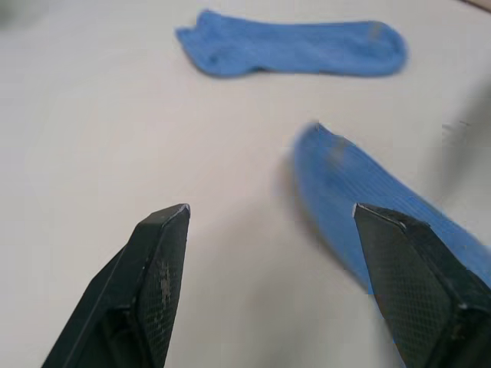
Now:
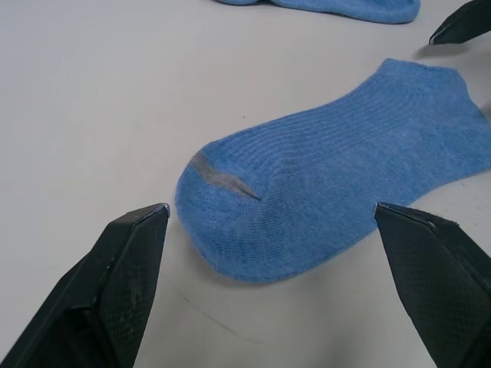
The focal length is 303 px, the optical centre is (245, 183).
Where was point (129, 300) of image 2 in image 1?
on the gripper
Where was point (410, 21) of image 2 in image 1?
[401, 71]
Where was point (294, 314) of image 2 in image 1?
out of view
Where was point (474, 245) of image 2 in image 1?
on the gripper
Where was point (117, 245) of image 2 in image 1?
on the gripper
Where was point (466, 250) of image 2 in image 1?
on the gripper
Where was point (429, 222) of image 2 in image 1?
on the gripper
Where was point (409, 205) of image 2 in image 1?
hidden
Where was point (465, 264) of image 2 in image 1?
on the gripper
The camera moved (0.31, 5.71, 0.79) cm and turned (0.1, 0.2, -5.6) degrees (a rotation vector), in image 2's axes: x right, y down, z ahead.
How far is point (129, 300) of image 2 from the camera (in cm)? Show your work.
Same point in image 1: it moves with the camera, so can't triangulate
Depth ≈ 6.8 cm
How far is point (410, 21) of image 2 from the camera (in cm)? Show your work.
Same point in image 1: (401, 71)
Lens distortion: small
Without the rotation = (401, 71) rotated by (-0.1, -0.2, 5.6) degrees = (410, 87)
Shift in y = 87 − 21 = 66 px
Pixels from centre = 87 − 183 = -96 px
Depth = (focal length × move down − pixels from centre × move ahead) ÷ shift = (303 × 5.71 − (-96) × 0.79) ÷ 66 = (1730.13 − (-75.84)) ÷ 66 = 1805.97 ÷ 66 = 27.4 cm
